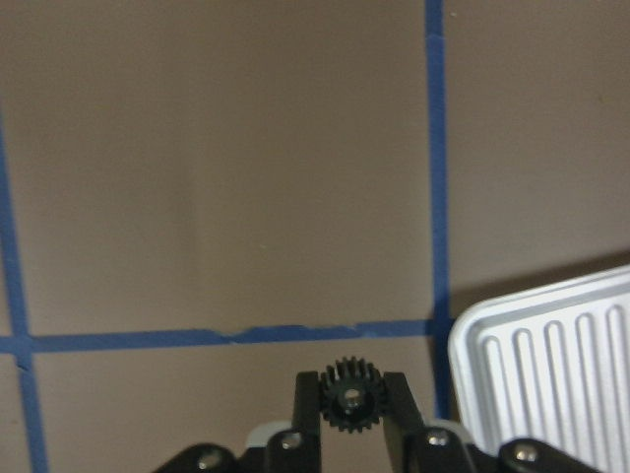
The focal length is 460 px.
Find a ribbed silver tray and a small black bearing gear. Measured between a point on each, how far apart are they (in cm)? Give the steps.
Ribbed silver tray: pixel (541, 355), depth ≈ 28.2 cm
Small black bearing gear: pixel (350, 384), depth ≈ 14.0 cm
Difference across the image ≈ 13.1 cm
Depth difference = 28.2 − 14.0 = 14.2 cm
Total distance = √(difference across the image² + depth difference²) = √(13.1² + 14.2²) = 19.3 cm
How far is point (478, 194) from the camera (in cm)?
26.6
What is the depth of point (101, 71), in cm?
24.0
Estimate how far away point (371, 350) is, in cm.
27.4
